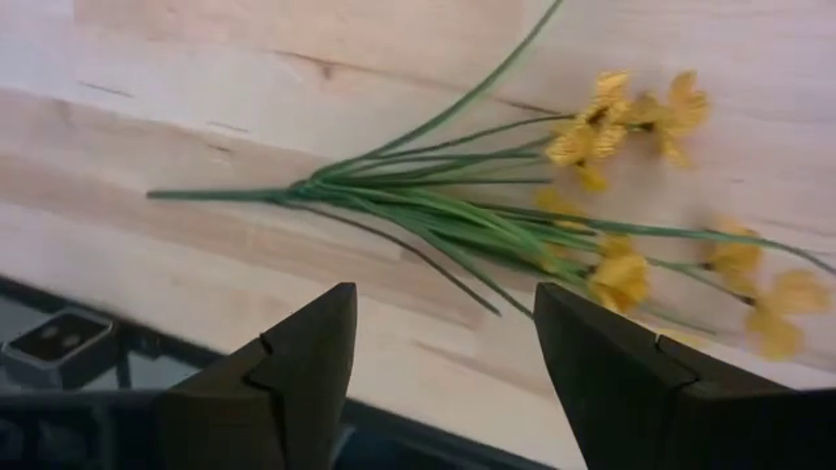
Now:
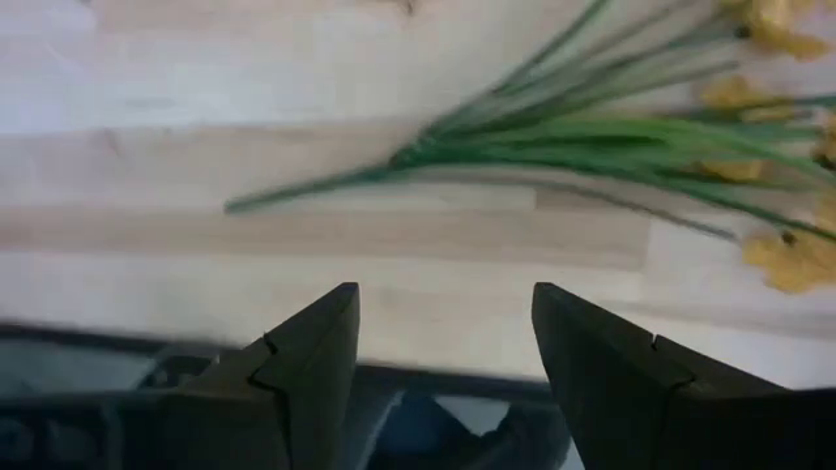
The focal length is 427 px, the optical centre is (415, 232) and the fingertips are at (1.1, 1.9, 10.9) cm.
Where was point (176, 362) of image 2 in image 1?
[70, 322]
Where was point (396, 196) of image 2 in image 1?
[291, 221]
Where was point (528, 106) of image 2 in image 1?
[397, 172]
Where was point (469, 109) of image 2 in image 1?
[354, 162]
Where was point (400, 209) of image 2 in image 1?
[292, 232]
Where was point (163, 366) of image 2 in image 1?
[55, 322]
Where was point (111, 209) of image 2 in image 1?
[48, 170]
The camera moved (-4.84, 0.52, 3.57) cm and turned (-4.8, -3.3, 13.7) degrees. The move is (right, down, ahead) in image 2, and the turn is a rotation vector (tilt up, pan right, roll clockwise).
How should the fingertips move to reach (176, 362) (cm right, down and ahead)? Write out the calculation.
In image 1: (70, 322)
Lens distortion: small, but the point shifts too little to triangulate reliably
Depth by eye ≈ 25.9 cm
Right of the camera = (x - centre x) * depth / focal length = (176 - 415) * 25.9 / 427 = -14.5 cm
Down from the camera = (y - centre y) * depth / focal length = (362 - 232) * 25.9 / 427 = 7.9 cm
Offset = (right, down, depth) - fingertips = (-14.5, 7.9, 25.9) - (1.1, 1.9, 10.9) = (-15.6, 6.0, 15.0) cm
Would closing now pinch that exact spot? no
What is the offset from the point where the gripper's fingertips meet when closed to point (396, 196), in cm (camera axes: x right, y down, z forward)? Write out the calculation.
In image 1: (291, 221)
Lens distortion: small
With the camera's turn undone = (291, 221) rotated by (4.8, 3.3, -13.7) degrees = (313, 212)
Parallax in x = 313 - 396 = -83 px
Pixels from centre = 313 - 415 = -102 px
Depth = (focal length * move right - pixels from centre * move ahead) / parallax = (427 * (-4.84) - (-102) * 3.57) / (-83) = (-2066.68 - (-364.14)) / (-83) = -1702.54 / (-83) = 20.5 cm
Right of the camera = (x - centre x) * depth / focal length = (396 - 415) * 20.5 / 427 = -0.9 cm
Down from the camera = (y - centre y) * depth / focal length = (196 - 232) * 20.5 / 427 = -1.7 cm
Offset = (right, down, depth) - fingertips = (-0.9, -1.7, 20.5) - (1.1, 1.9, 10.9) = (-2.0, -3.6, 9.6) cm
Would closing now pinch that exact spot? no
